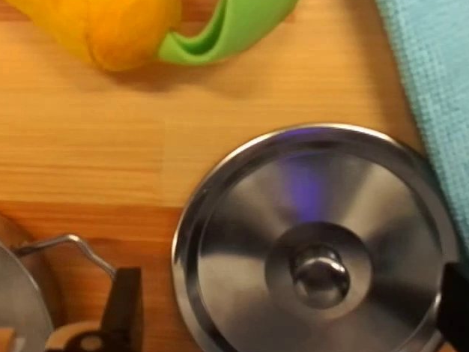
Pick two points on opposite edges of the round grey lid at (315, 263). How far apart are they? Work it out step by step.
Actual size ≈ 9.5 cm
Opposite edges: (174, 277), (459, 250)
Apparent size = √((459 − 174)² + (277 − 250)²) = 286 px
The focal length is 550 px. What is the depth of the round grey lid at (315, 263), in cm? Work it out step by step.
Distance = focal length × actual size / apparent size = 550 × 9.5 / 286 = 18.3 cm
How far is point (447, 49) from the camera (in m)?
0.15
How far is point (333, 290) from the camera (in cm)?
19.0
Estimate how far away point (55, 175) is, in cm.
19.4
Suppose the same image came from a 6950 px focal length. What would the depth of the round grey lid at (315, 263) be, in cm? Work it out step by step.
Distance = focal length × actual size / apparent size = 6950 × 9.5 / 286 = 230.9 cm
